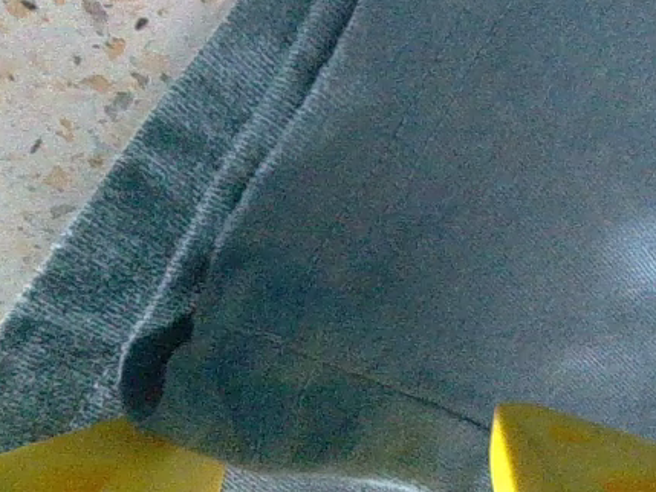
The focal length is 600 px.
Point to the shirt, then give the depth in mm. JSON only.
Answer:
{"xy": [516, 152], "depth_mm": 100}

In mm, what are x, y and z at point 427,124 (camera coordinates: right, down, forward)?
(16, -19, 93)

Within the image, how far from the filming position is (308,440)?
0.100m

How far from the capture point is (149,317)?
8.6 centimetres

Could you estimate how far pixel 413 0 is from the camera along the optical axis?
8.7cm

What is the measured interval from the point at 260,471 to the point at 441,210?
2.04 inches

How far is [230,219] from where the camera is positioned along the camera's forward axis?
0.285 ft

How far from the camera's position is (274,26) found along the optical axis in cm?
8.1

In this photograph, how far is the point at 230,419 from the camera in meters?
0.093

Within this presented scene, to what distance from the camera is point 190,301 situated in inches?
3.46

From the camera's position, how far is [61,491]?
0.068m

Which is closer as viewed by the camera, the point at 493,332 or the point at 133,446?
the point at 133,446

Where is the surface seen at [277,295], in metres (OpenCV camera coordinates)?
(-0.008, 0.008, 0.093)

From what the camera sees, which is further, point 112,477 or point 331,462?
point 331,462

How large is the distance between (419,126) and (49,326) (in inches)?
2.41

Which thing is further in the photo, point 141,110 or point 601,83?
point 601,83

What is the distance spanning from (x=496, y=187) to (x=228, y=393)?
0.055 meters

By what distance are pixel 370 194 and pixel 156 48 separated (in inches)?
1.50
